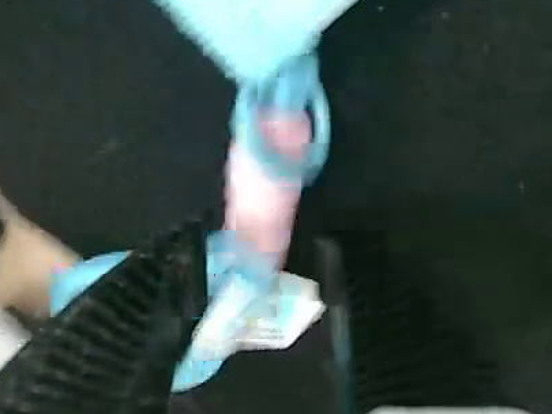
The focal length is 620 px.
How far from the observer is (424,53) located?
118mm

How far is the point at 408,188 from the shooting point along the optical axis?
0.136 meters

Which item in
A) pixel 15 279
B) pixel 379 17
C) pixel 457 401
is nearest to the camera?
pixel 457 401

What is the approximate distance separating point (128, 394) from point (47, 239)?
0.085 meters

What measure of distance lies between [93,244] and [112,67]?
5.3 centimetres

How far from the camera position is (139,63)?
0.424ft

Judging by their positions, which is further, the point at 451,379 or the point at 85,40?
the point at 85,40

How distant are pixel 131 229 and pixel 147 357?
0.064 metres

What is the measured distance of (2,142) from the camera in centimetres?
14.8

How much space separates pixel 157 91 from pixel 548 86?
79 millimetres

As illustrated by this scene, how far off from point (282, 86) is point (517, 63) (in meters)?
0.044

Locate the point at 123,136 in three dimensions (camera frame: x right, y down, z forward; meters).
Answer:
(-0.035, -0.016, 0.141)

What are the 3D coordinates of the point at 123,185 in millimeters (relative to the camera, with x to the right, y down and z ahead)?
(-37, -5, 150)

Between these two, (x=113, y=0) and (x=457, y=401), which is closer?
(x=457, y=401)

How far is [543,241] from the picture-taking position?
0.452ft

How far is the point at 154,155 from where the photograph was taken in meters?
0.143

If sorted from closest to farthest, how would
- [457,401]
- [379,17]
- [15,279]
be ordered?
[457,401] → [379,17] → [15,279]

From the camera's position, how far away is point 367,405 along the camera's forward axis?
0.088 meters

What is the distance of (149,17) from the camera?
123mm

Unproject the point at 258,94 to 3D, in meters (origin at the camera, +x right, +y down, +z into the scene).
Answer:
(-0.003, -0.022, 0.118)

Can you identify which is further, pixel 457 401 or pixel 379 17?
pixel 379 17

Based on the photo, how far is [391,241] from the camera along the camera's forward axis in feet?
0.476

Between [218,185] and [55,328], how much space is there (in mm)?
55
